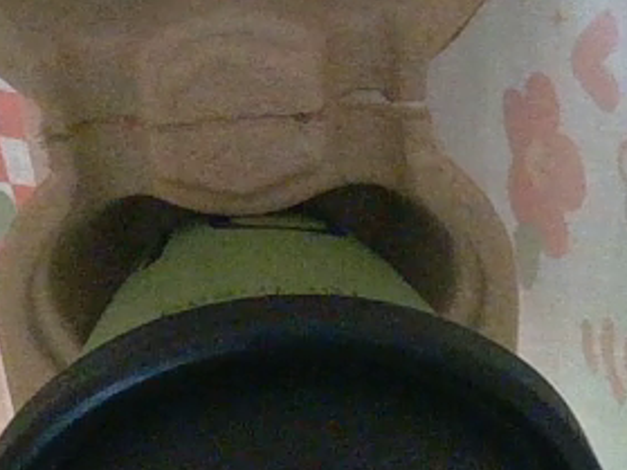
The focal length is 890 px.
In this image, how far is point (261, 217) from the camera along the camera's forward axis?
169mm

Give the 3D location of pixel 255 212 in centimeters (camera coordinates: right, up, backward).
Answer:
(-1.1, 0.4, -16.9)

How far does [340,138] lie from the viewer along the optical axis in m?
0.17

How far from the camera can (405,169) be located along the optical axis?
169mm

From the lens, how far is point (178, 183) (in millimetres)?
168

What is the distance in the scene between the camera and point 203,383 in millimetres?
99

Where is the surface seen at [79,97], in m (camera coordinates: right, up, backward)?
(-0.045, 0.026, -0.168)

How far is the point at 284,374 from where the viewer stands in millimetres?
101

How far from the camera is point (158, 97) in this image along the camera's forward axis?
16.3 centimetres

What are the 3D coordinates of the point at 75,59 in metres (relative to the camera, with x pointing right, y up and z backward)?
(-0.045, 0.033, -0.166)

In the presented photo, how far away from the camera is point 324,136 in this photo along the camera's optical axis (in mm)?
165

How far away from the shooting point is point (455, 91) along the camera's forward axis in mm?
203
